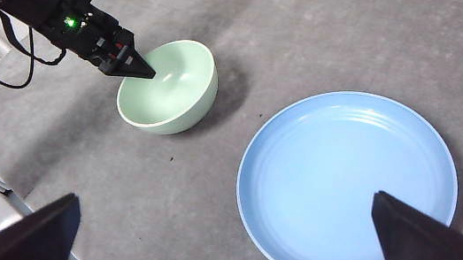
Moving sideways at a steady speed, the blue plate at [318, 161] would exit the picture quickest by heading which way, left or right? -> Right
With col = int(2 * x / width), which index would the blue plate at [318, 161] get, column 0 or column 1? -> Column 1
